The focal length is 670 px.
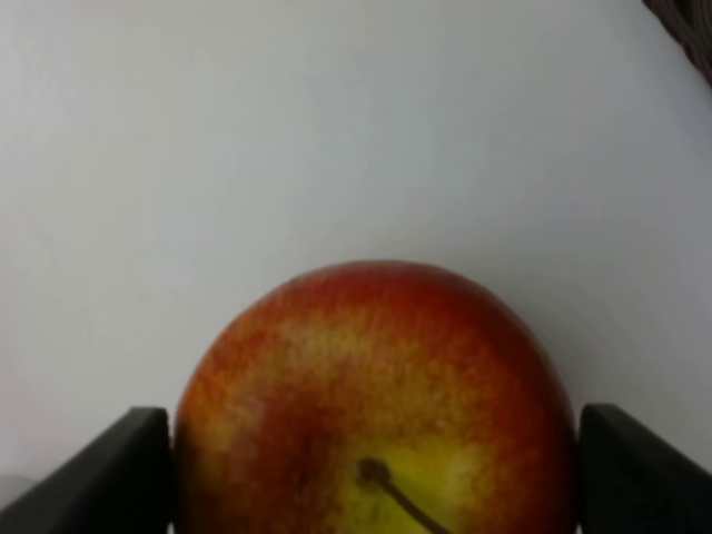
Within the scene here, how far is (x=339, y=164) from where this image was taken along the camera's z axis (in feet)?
0.59

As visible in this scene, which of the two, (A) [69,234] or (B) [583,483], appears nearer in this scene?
(B) [583,483]

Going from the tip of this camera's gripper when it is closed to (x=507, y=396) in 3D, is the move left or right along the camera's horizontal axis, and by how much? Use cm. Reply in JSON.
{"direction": "right", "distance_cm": 2.0}

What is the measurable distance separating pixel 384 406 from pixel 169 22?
13.0 centimetres

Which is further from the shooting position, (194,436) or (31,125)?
(31,125)

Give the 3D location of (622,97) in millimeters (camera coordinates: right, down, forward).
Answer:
(67, -44, 170)

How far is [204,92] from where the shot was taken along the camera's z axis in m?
0.18

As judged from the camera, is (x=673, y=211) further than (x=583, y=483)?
Yes

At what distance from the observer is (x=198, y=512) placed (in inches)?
4.38

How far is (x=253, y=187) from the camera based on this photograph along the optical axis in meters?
0.18

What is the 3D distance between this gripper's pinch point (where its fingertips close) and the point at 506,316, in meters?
0.03

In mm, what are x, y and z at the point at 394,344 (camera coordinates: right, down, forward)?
(7, 12, 110)

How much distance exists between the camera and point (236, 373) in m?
0.11

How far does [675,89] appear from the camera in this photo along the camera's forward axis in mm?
168

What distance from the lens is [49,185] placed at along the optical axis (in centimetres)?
18.9

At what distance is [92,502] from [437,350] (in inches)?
2.22

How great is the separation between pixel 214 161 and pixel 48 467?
0.10m

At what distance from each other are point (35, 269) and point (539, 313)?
0.451ft

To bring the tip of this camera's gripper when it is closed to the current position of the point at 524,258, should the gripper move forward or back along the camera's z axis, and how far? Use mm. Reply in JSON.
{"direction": "forward", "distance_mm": 53}

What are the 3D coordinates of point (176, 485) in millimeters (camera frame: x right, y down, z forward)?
(-30, 37, 116)

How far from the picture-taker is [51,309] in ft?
0.62

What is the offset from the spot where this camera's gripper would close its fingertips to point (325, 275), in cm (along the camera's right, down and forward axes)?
(-1.0, -3.0, 0.2)

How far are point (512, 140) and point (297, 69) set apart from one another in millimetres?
60

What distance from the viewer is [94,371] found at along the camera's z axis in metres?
0.19

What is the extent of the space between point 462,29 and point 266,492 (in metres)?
0.13
